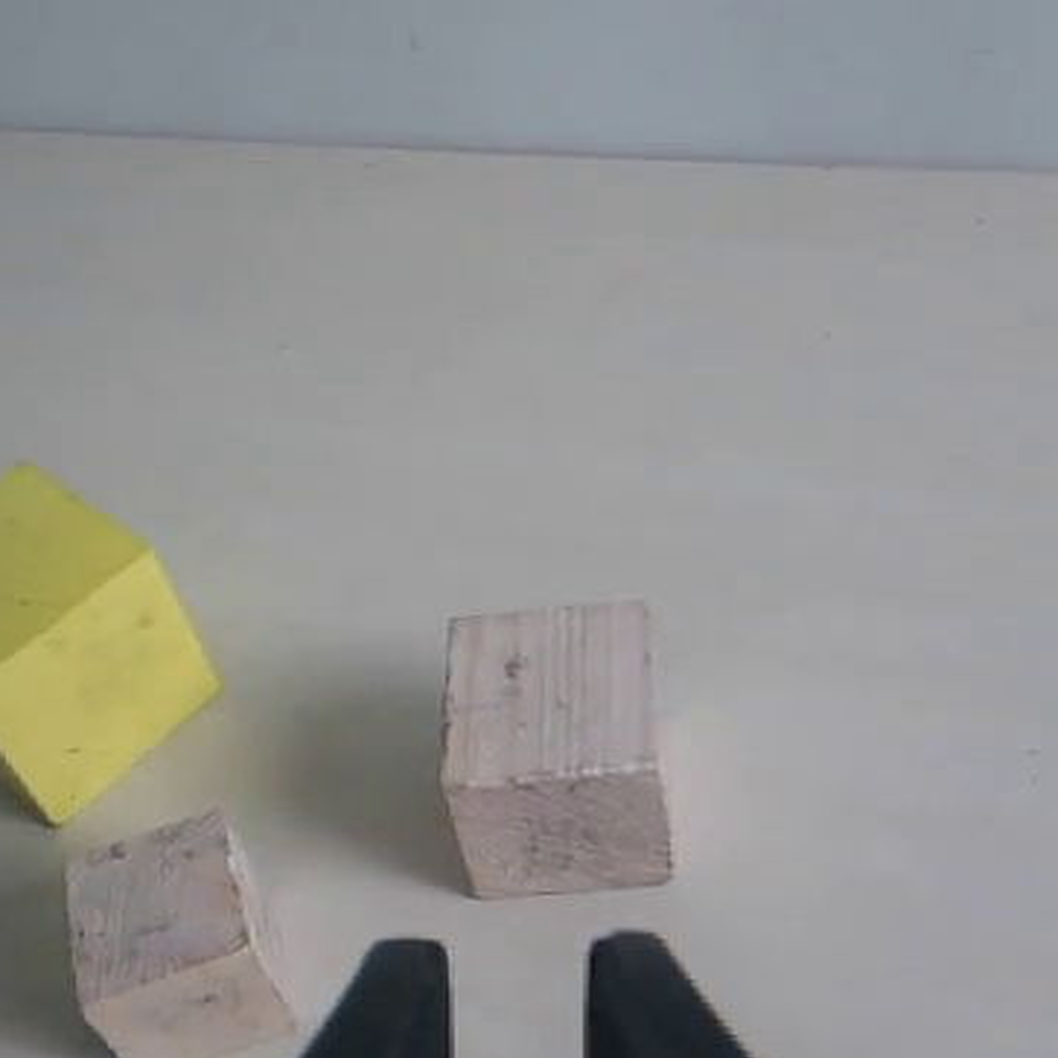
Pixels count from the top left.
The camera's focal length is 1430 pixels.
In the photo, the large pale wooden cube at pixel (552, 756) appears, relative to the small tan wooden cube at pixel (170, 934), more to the right.
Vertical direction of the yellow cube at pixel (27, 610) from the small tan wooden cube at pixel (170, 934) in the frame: up
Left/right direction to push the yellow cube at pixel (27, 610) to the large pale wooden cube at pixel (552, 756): right.
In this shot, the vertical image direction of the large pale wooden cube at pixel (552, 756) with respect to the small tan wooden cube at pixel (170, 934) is up.
